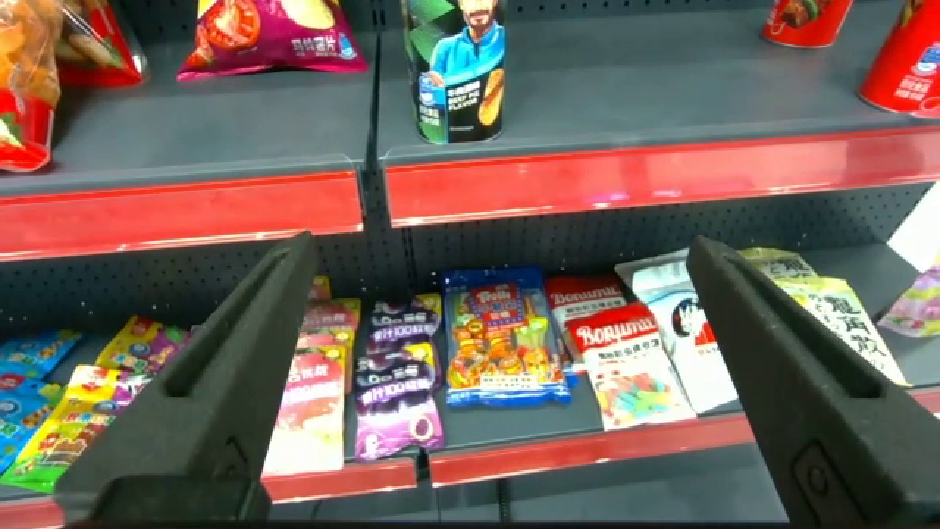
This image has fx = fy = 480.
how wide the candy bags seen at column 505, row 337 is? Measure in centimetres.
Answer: It's about 15.1cm across.
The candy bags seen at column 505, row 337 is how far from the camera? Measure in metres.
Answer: The camera is 0.681m from the candy bags seen at column 505, row 337.
